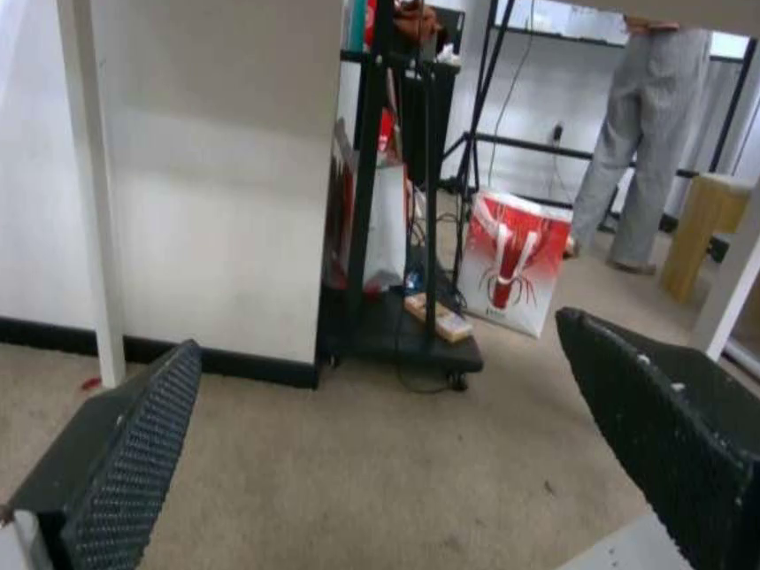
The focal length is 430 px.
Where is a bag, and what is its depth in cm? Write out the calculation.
Location: (518, 235)
Edge pixels: (465, 250), (556, 274)
Size in the image = √((556 − 465)² + (274 − 250)²) = 94 px
True size ≈ 27.4 cm
Depth = focal length × true size ÷ size in the image = 430 × 27.4 ÷ 94 = 125.3 cm
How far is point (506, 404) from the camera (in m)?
1.051
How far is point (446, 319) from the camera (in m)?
1.118
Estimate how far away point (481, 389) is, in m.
1.082
